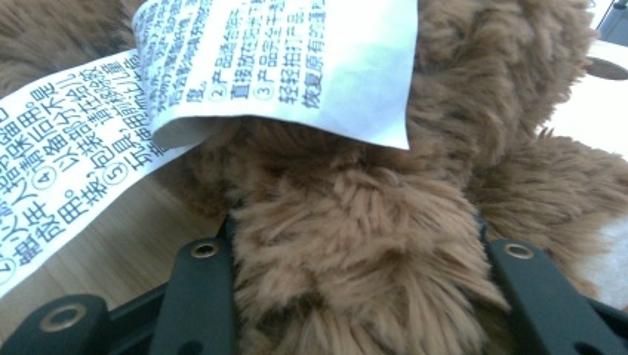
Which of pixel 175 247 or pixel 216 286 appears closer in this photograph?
pixel 216 286

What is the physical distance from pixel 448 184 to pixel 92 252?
140mm

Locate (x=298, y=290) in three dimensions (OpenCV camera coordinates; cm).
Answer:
(-0.3, 2.2, 6.2)

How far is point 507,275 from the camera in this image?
6.6 centimetres

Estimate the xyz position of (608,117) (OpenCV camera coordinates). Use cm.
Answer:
(21.8, -4.4, 23.7)

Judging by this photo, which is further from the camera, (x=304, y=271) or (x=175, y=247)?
(x=175, y=247)

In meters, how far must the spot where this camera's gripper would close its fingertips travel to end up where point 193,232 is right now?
0.065

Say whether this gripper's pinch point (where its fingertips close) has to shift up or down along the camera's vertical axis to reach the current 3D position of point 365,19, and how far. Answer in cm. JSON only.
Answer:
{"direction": "up", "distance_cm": 4.3}

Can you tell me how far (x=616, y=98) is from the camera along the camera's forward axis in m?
0.259

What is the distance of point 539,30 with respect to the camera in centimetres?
7.6

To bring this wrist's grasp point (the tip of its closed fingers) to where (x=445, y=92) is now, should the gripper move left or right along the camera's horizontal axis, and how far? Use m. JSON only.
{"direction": "right", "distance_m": 0.023}

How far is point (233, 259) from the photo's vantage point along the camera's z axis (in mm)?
74

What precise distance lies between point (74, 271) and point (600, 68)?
1.410 feet

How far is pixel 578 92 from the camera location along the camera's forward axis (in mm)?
264

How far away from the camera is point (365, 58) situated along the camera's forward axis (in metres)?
0.072

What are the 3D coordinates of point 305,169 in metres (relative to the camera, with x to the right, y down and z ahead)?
(-0.002, -0.002, 0.079)

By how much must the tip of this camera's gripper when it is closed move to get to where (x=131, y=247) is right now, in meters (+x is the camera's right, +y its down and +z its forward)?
(-0.086, 0.024, 0.024)

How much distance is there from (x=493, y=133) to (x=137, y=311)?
9.3 centimetres

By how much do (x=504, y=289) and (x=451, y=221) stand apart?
0.017 meters

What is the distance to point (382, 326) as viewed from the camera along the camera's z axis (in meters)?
0.057

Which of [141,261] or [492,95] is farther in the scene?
[141,261]

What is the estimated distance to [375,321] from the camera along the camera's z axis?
0.189 feet

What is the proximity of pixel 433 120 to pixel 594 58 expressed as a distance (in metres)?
0.364

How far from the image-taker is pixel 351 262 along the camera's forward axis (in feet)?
0.209

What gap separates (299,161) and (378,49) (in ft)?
0.104
